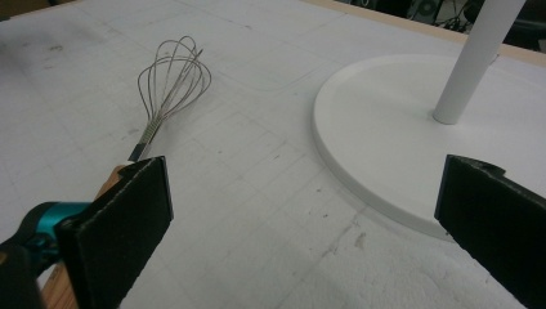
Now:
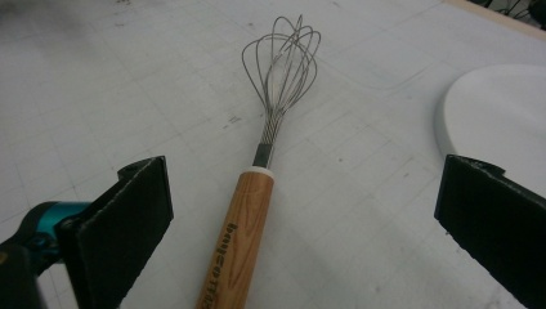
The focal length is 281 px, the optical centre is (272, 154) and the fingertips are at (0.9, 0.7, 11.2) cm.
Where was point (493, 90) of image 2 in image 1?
[367, 78]
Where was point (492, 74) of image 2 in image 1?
[370, 65]
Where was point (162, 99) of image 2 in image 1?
[72, 123]
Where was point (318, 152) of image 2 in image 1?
[201, 148]
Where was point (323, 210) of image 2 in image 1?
[195, 194]
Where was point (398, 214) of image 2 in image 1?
[262, 189]
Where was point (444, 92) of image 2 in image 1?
[322, 84]
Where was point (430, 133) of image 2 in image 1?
[307, 120]
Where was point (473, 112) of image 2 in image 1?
[343, 98]
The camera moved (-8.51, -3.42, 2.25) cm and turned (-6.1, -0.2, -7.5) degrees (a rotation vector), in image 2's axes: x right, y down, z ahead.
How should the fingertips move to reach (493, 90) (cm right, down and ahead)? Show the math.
Match in image 1: (367, 78)
Lens distortion: small
Corrected for the turn = (367, 78) rotated by (6.1, 0.2, 7.5) degrees = (383, 59)
Parallax in x = 383 - 493 = -110 px
Pixels from centre = 383 - 272 = 111 px
Depth = (focal length × move right - pixels from centre × move ahead) / parallax = (281 × (-8.51) - 111 × 2.25) / (-110) = (-2391.31 - 249.75) / (-110) = -2641.06 / (-110) = 24.0 cm
Right of the camera ≈ 19.1 cm
Down from the camera ≈ -5.5 cm
From the fingertips = (right, down, depth) - fingertips = (19.1, -5.5, 24.0) - (0.9, 0.7, 11.2) = (18.2, -6.2, 12.8) cm
Would closing now pinch that exact spot? no
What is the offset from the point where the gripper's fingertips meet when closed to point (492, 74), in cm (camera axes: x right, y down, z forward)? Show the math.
Match in image 1: (370, 65)
Lens distortion: small
Corrected for the turn = (370, 65) rotated by (6.1, 0.2, 7.5) degrees = (388, 45)
Parallax in x = 388 - 492 = -104 px
Pixels from centre = 388 - 272 = 116 px
Depth = (focal length × move right - pixels from centre × move ahead) / parallax = (281 × (-8.51) - 116 × 2.25) / (-104) = (-2391.31 - 261) / (-104) = -2652.31 / (-104) = 25.5 cm
Right of the camera ≈ 20.2 cm
Down from the camera ≈ -7.4 cm
From the fingertips = (right, down, depth) - fingertips = (20.2, -7.4, 25.5) - (0.9, 0.7, 11.2) = (19.3, -8.1, 14.3) cm
Would closing now pinch that exact spot? no
